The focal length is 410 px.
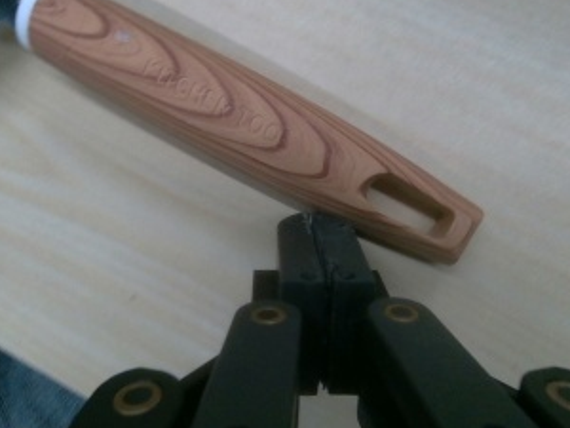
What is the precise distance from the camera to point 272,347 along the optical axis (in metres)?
0.063

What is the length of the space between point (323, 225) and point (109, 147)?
7.2 centimetres

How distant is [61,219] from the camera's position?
131 mm

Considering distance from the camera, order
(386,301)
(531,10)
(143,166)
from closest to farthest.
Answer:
(386,301), (531,10), (143,166)

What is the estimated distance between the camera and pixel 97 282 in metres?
0.132

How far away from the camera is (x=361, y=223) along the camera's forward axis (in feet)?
0.333

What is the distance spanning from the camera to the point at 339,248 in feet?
0.283

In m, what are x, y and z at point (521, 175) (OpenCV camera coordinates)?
(0.062, -0.010, 0.110)

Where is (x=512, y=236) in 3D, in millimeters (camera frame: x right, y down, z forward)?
(61, 6, 113)

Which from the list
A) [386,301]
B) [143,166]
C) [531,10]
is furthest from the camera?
[143,166]

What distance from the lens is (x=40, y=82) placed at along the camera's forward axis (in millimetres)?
127

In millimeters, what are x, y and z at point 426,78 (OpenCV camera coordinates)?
(37, -35, 109)

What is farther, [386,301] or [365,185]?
[365,185]

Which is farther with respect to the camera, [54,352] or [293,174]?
[54,352]

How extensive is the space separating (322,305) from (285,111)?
57mm

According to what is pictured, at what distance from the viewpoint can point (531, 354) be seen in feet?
0.386

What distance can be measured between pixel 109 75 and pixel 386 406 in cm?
10.9

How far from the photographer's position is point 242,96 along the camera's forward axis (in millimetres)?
113

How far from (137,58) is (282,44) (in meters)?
0.041

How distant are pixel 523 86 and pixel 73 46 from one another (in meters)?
0.122

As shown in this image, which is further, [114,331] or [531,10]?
[114,331]

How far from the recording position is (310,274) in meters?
0.079

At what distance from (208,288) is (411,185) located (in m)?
0.068
